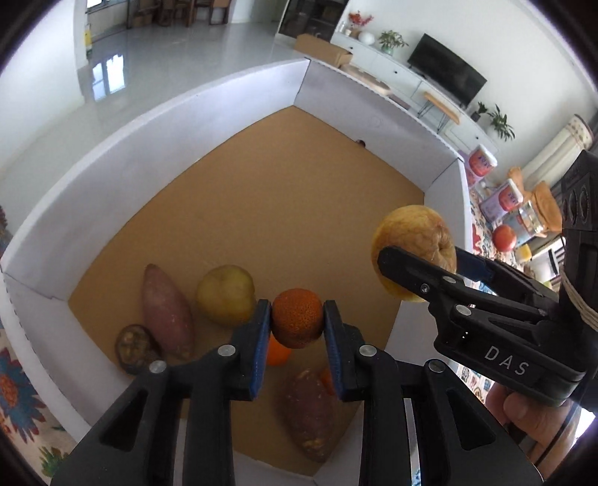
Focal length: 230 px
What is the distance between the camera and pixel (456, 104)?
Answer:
about 179.3 centimeters
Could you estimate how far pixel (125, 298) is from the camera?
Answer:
about 16.0 centimeters
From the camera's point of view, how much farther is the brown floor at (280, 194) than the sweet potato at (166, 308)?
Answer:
about 11.3 centimeters
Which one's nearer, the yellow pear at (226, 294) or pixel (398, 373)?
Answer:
pixel (398, 373)
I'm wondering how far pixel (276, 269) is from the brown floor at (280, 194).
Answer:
about 9.0 centimeters
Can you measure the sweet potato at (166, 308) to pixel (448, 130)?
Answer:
about 293.9 centimeters
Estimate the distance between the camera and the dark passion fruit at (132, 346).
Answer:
about 12.8 centimeters
